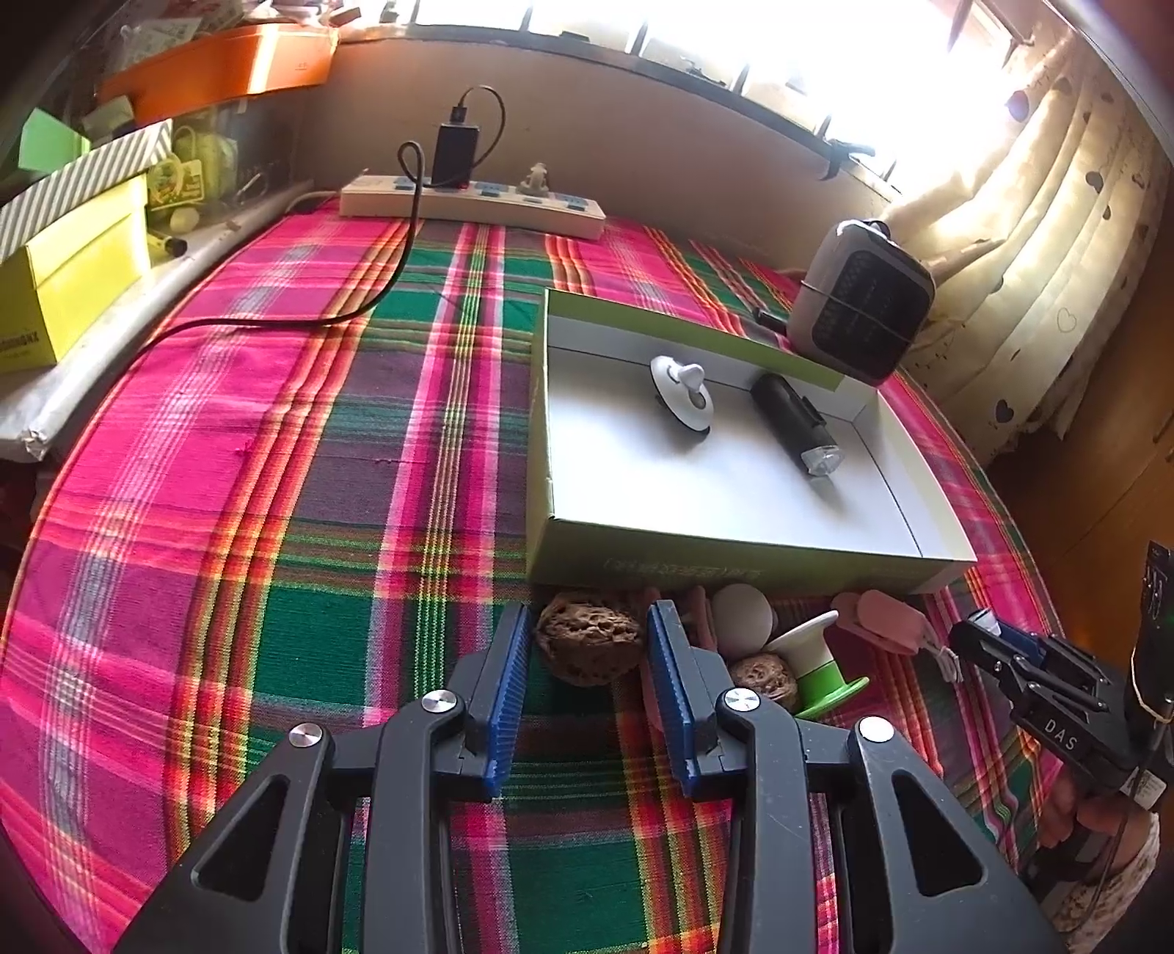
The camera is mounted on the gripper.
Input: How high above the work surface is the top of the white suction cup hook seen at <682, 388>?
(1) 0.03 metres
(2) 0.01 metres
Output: 1
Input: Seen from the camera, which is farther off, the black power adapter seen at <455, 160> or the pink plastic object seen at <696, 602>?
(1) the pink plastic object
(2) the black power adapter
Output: 2
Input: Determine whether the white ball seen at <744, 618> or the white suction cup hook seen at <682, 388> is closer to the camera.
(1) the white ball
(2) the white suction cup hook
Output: 1
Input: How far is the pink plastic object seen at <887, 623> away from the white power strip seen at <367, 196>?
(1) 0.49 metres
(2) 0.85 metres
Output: 1
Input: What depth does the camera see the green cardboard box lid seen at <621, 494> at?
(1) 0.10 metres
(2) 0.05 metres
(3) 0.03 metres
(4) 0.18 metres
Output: 4
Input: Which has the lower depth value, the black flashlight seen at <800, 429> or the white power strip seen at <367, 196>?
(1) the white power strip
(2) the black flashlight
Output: 2
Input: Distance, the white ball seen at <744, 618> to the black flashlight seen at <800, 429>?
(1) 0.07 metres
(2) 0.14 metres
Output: 2
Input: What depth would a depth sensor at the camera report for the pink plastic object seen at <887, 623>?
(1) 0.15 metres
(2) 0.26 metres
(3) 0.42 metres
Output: 1
